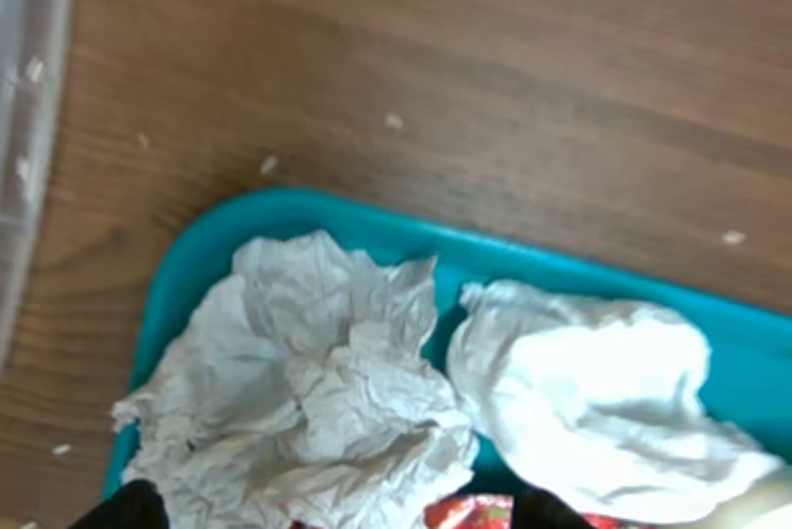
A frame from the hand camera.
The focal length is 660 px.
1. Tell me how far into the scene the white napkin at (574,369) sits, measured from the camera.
20.0 centimetres
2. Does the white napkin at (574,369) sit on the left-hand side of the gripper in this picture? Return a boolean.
false
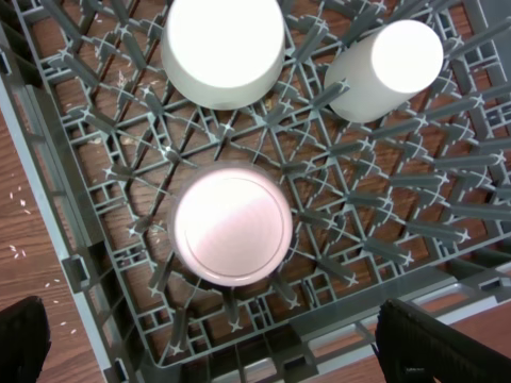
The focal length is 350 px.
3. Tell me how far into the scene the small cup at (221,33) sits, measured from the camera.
28.0 centimetres
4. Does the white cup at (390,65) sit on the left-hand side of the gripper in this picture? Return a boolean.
false
